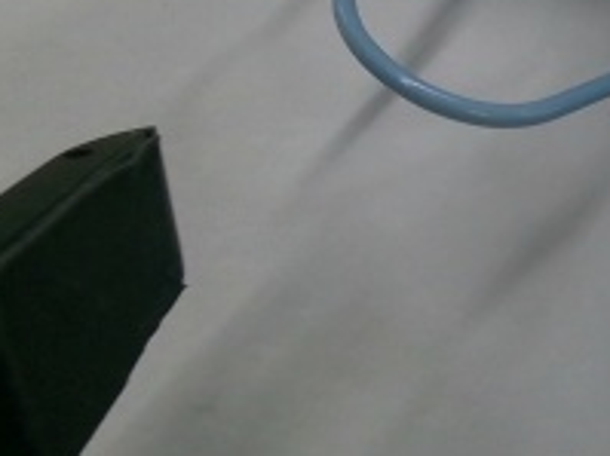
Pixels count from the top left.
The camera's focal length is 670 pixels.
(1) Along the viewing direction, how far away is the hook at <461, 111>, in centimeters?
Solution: about 14.7 centimeters
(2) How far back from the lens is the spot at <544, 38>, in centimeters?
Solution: about 16.4 centimeters
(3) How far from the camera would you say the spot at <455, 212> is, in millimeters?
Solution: about 144 millimeters
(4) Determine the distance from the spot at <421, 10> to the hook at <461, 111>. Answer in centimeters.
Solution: about 3.5 centimeters
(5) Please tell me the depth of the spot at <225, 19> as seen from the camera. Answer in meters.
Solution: about 0.163 meters
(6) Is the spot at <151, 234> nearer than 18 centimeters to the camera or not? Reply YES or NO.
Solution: YES
